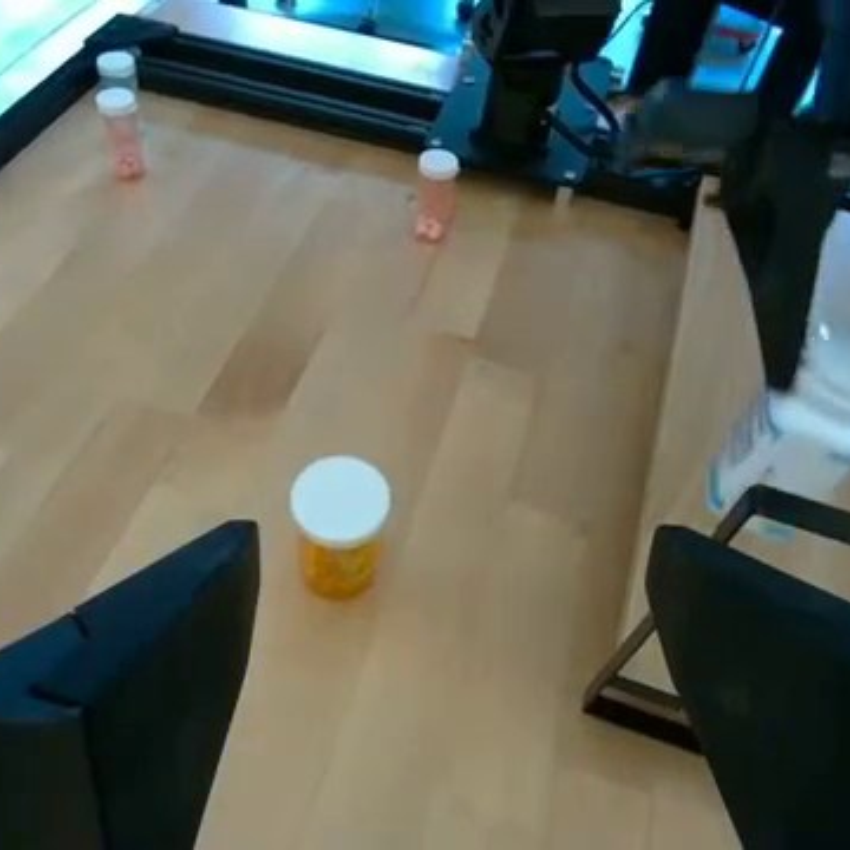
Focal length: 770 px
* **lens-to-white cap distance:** 33.5 centimetres
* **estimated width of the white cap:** 4.4 centimetres
